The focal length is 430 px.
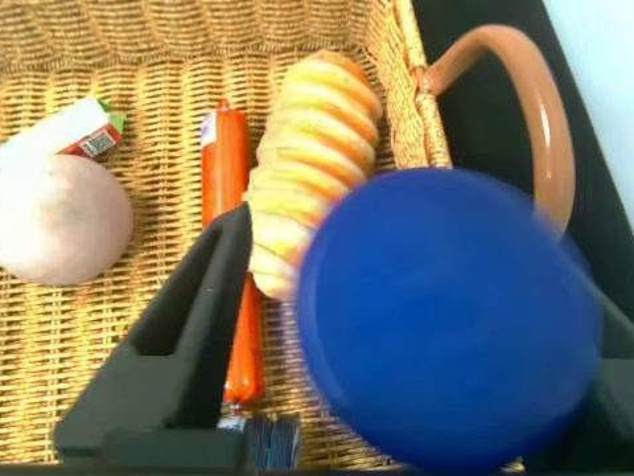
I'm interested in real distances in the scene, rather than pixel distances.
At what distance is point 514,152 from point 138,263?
24.9 centimetres

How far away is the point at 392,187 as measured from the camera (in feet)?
0.26

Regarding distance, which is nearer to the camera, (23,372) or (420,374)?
(420,374)

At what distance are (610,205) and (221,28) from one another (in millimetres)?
280

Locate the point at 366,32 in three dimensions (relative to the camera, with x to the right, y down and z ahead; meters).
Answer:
(0.033, -0.138, 0.287)

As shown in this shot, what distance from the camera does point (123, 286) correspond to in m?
0.25

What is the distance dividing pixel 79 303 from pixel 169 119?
12.7cm

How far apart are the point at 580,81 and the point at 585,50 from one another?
2.0cm

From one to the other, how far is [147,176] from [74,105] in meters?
0.06

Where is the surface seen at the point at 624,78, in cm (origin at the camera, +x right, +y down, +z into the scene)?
(19.9, -10.3, 26.7)

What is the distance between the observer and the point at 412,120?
0.24 meters

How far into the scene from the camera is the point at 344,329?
2.65 inches

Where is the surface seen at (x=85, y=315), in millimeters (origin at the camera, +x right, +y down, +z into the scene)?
(-128, 43, 242)

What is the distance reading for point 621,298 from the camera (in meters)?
0.25

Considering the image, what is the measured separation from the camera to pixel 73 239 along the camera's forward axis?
0.21 m

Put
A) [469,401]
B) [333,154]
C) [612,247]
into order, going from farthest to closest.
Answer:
[612,247] → [333,154] → [469,401]

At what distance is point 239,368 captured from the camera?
0.21 m

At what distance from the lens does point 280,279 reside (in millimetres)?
211

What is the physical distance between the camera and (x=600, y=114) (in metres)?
0.28

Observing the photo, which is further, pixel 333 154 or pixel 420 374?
pixel 333 154

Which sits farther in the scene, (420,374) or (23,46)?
(23,46)

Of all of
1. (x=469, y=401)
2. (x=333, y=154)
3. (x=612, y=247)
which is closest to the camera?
(x=469, y=401)
